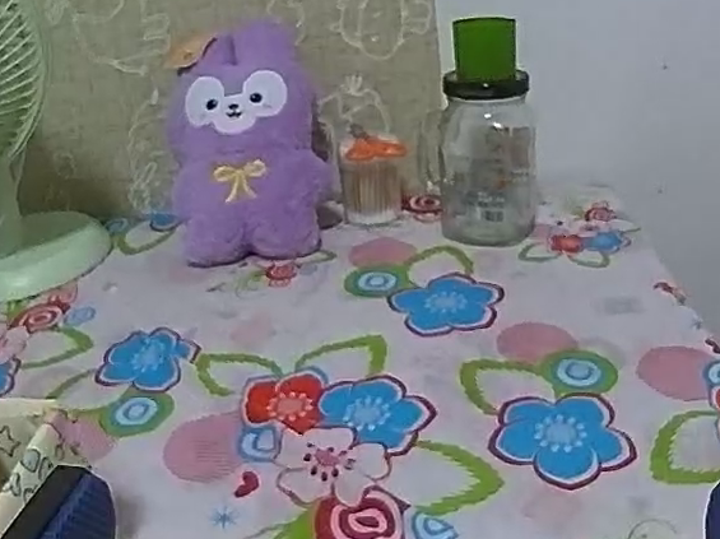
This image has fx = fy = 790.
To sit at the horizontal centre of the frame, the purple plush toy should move right.
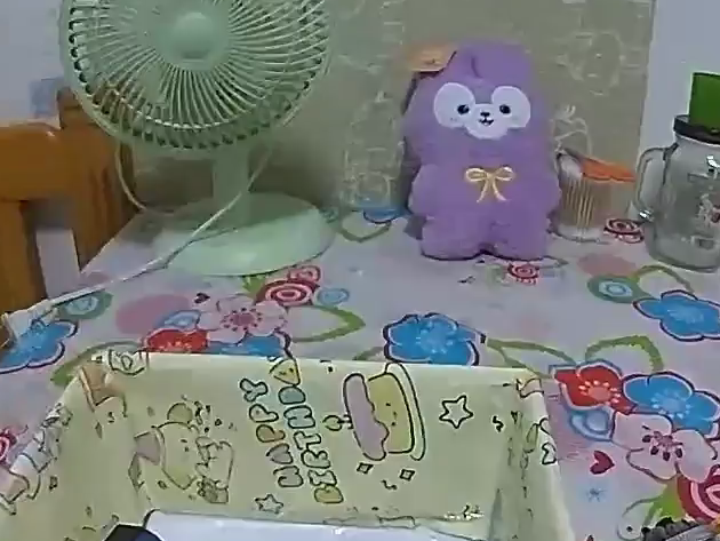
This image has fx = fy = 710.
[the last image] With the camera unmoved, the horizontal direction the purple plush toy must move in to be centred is left.
